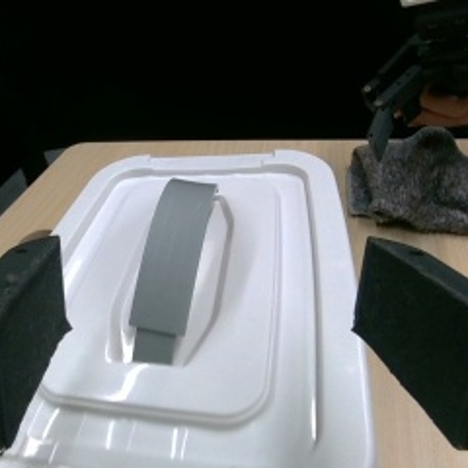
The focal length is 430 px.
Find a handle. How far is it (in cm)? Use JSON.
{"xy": [174, 242], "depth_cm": 18.4}
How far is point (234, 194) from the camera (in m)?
0.268
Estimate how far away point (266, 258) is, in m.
0.216
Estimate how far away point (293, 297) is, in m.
0.199
